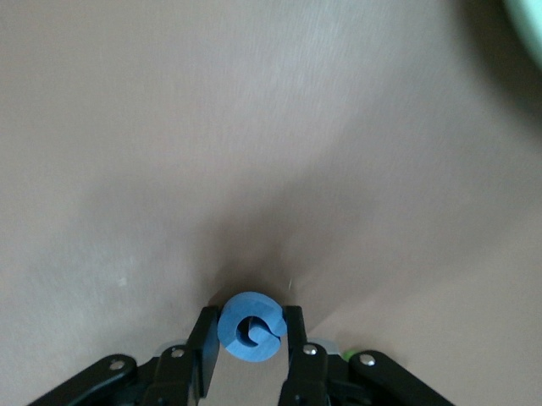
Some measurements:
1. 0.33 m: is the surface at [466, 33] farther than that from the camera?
No
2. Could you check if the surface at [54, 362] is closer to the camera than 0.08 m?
No
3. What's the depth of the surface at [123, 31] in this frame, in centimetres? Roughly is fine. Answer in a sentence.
The surface at [123, 31] sits 14 cm from the camera.
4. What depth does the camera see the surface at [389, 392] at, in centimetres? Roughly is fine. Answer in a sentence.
From where the picture was taken, the surface at [389, 392] is about 9 cm away.
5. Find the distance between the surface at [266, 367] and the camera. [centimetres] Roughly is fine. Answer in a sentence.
Measured from the camera, the surface at [266, 367] is 16 cm away.
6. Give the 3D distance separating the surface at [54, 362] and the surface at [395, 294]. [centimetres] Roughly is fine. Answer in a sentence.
The direct distance between the surface at [54, 362] and the surface at [395, 294] works out to 17 cm.
